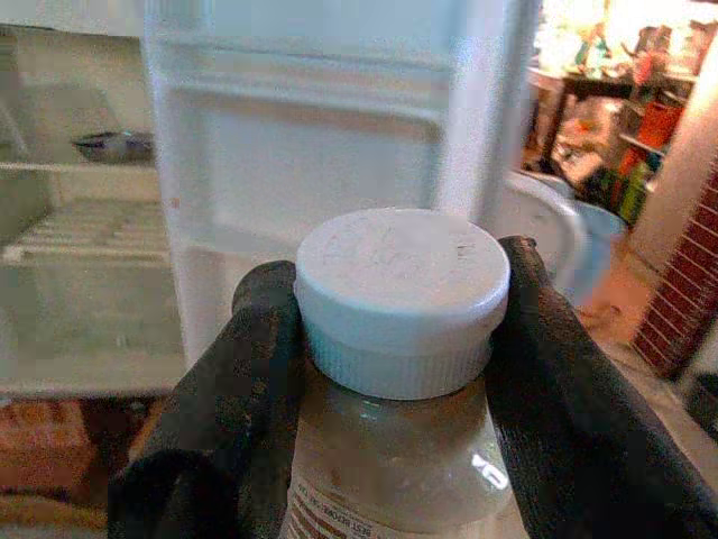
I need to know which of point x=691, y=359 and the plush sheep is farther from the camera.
The camera can't see the plush sheep from here.
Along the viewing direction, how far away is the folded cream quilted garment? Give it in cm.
This image doesn't seem to have a folded cream quilted garment in it.
For this image, determine the depth of the white lid. Give it in cm.
6.9 centimetres
